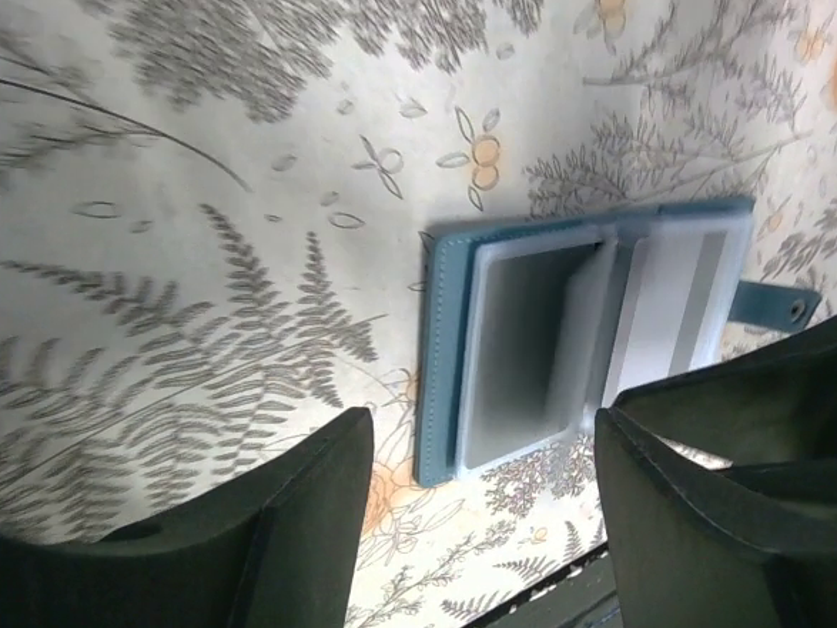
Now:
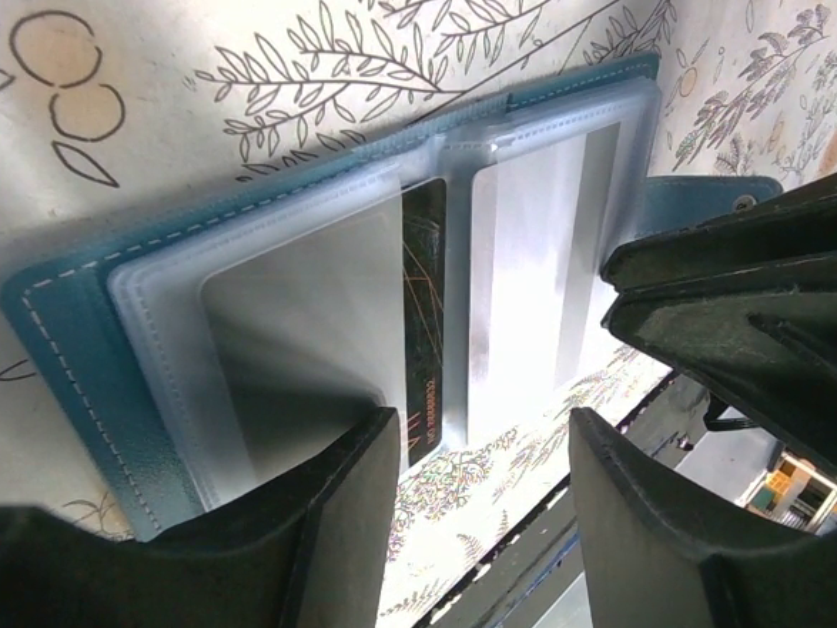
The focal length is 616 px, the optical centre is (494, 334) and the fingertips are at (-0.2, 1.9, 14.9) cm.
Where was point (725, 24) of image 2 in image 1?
[803, 189]
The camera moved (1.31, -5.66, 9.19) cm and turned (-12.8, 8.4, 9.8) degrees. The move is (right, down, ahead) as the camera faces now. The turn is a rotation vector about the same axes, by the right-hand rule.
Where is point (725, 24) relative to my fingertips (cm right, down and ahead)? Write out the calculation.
Match in image 1: (803, 189)
Lens distortion: small
Without the rotation = (803, 189) rotated by (12.8, -8.4, -9.8) degrees = (678, 1)
Disparity in x = 678 - 725 = -47 px
Pixels from centre = 678 - 494 = 184 px
Depth = (focal length × move right - pixels from centre × move ahead) / disparity = (616 × 1.31 - 184 × 9.19) / (-47) = (806.96 - 1690.96) / (-47) = -884 / (-47) = 18.8 cm
Right of the camera = (x - centre x) × depth / focal length = (725 - 494) × 18.8 / 616 = 7.1 cm
Down from the camera = (y - centre y) × depth / focal length = (24 - 334) × 18.8 / 616 = -9.5 cm
From the fingertips = (right, down, depth) - fingertips = (7.1, -9.5, 18.8) - (-0.2, 1.9, 14.9) = (7.3, -11.4, 3.9) cm
Between the fingers? no
